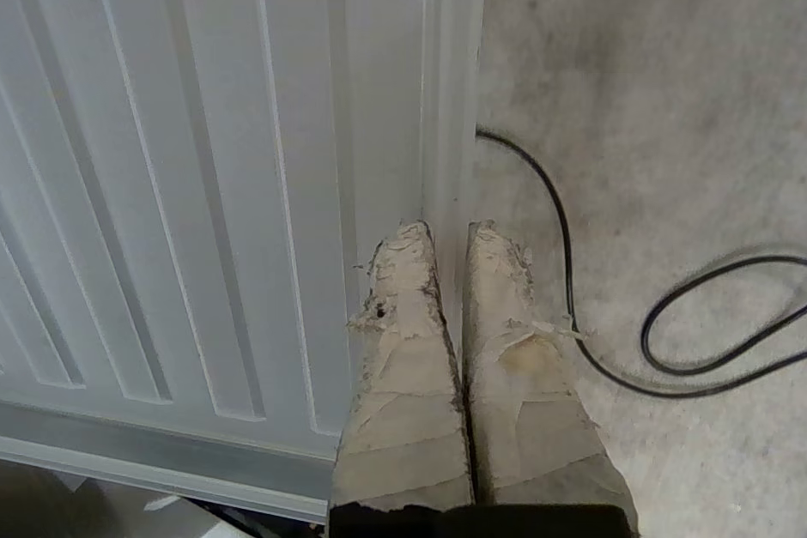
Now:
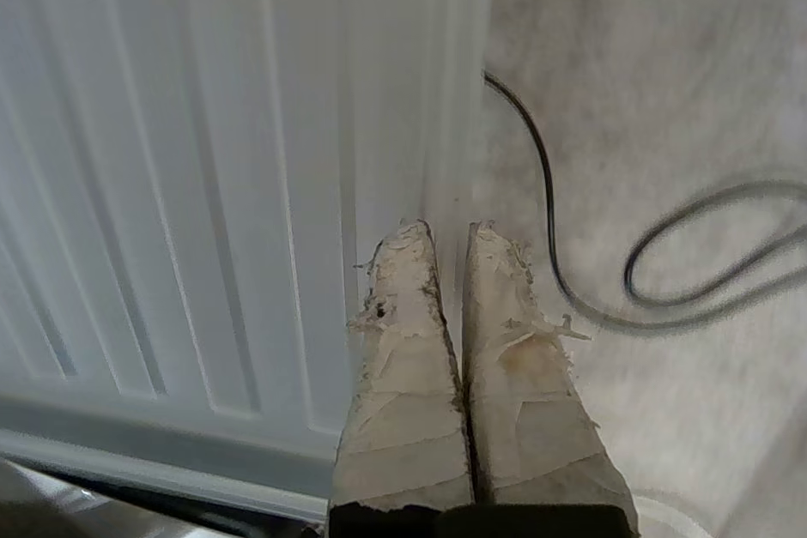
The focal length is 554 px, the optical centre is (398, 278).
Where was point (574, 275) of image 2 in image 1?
[592, 336]
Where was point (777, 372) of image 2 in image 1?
[802, 454]
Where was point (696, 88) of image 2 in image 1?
[703, 165]
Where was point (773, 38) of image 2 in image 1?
[770, 125]
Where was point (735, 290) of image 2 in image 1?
[752, 362]
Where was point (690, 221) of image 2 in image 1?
[703, 289]
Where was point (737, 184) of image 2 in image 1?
[746, 256]
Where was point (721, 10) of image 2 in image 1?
[721, 99]
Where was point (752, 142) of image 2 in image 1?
[758, 217]
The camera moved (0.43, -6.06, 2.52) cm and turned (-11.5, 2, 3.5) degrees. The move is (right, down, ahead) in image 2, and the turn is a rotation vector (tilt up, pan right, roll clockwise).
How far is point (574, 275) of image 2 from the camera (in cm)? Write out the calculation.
In image 1: (592, 336)
Lens distortion: small
With the camera's turn undone = (592, 336) rotated by (11.5, -2, -3.5) degrees = (570, 213)
Parallax in y = 213 − 275 = -62 px
Pixels from centre = 213 − 278 = -65 px
Depth = (focal length × move down − pixels from centre × move ahead) ÷ parallax = (554 × (-6.06) − (-65) × 2.52) ÷ (-62) = (-3357.24 − (-163.8)) ÷ (-62) = -3193.44 ÷ (-62) = 51.5 cm
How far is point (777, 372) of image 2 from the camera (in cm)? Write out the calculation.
In image 1: (802, 454)
Lens distortion: small
With the camera's turn undone = (802, 454) rotated by (11.5, -2, -3.5) degrees = (765, 312)
Parallax in y = 312 − 372 = -60 px
Pixels from centre = 312 − 278 = 34 px
Depth = (focal length × move down − pixels from centre × move ahead) ÷ parallax = (554 × (-6.06) − 34 × 2.52) ÷ (-60) = (-3357.24 − 85.68) ÷ (-60) = -3442.92 ÷ (-60) = 57.4 cm
